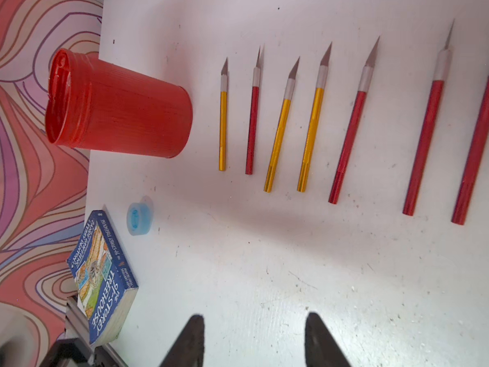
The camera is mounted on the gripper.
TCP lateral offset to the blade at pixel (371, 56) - Right 3.9 in
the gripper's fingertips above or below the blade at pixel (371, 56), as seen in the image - Below
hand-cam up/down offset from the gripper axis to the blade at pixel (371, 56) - Up 2.5 in
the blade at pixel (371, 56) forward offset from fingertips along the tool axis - 7.6 in
